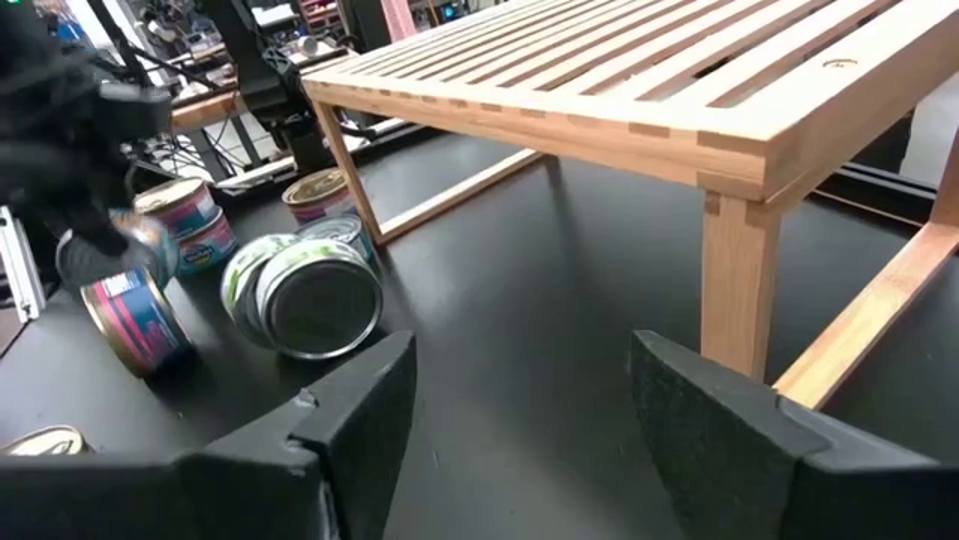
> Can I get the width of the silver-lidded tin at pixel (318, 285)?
approx. 8.5cm
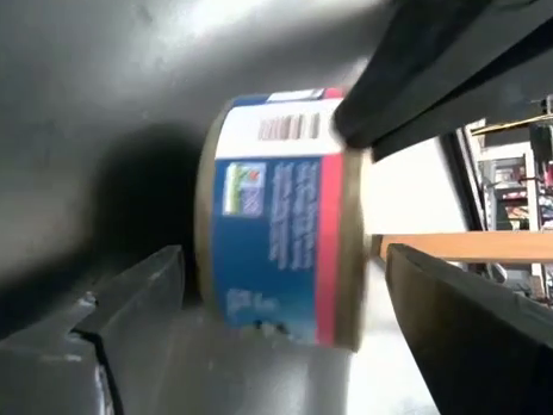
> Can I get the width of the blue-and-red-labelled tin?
approx. 4.3cm
